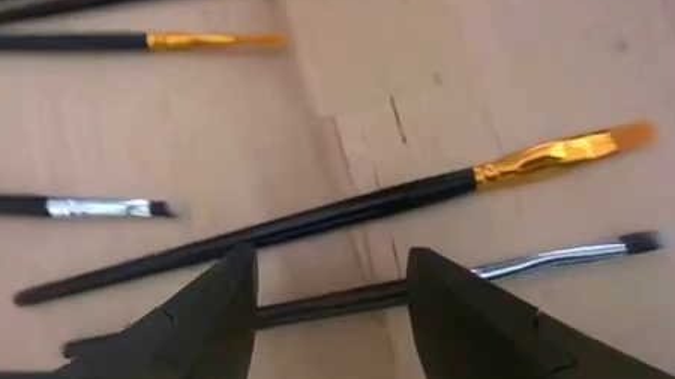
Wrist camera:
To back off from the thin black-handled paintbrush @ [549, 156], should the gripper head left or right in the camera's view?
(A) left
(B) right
A
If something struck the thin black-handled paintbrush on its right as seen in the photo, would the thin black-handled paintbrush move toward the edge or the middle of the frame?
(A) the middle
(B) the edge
A
